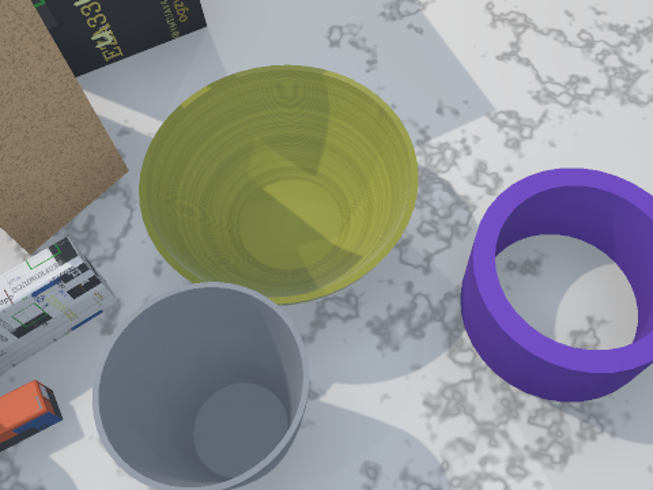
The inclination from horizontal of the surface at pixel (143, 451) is 81°.
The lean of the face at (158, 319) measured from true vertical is 7°.
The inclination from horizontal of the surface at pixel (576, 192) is 89°.
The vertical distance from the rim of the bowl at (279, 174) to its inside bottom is 5 centimeters.
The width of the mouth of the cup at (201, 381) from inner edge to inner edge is 7 centimeters.
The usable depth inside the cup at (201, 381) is 8 centimeters.
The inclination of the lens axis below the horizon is 64°.
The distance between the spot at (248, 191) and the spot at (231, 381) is 10 centimeters.
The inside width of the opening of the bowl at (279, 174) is 12 centimeters.
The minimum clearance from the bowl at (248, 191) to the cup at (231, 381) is 1 centimeter.
